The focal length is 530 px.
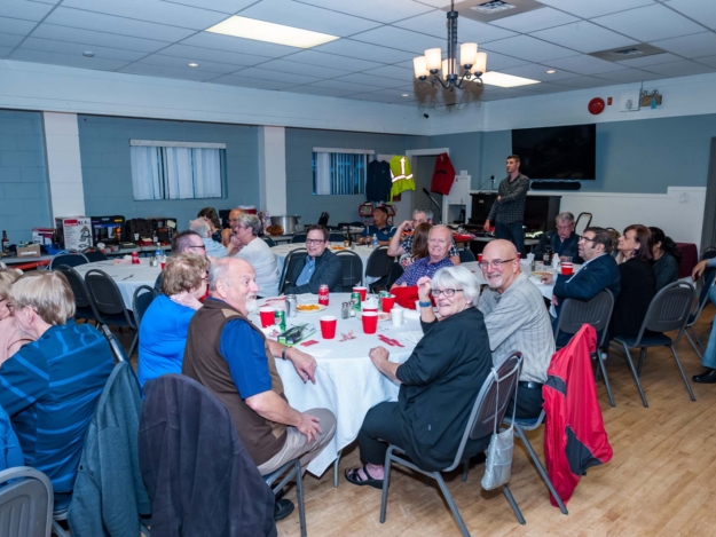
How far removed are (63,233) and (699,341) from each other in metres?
7.28

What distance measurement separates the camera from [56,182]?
6.73 m

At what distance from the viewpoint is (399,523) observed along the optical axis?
8.54 feet

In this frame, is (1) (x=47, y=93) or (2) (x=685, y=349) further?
(1) (x=47, y=93)

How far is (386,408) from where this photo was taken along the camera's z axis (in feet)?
8.42

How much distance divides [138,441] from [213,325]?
0.49 metres

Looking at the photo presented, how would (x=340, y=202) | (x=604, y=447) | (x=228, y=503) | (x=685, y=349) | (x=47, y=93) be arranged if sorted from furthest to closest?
(x=340, y=202)
(x=47, y=93)
(x=685, y=349)
(x=604, y=447)
(x=228, y=503)

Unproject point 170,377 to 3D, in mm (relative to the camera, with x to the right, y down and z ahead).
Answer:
(-636, 368, 1791)

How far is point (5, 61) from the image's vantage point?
19.9 feet

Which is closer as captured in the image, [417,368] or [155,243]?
[417,368]

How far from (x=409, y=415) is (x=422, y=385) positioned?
0.16 m

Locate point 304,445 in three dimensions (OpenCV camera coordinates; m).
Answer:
(-0.23, 0.77, 2.31)

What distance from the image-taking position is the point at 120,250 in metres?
6.97

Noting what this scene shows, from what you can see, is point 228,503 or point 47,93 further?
point 47,93

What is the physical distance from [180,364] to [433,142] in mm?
9228

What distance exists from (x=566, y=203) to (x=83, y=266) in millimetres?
7358

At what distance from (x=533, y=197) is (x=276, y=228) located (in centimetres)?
440

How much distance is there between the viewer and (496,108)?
972 cm

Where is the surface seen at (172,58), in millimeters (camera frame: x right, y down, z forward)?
(-2155, -2433, 6139)

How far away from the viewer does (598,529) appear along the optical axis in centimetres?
258

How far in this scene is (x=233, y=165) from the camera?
863 cm

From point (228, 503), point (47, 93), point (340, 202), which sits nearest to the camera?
point (228, 503)

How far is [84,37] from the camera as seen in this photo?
515 centimetres
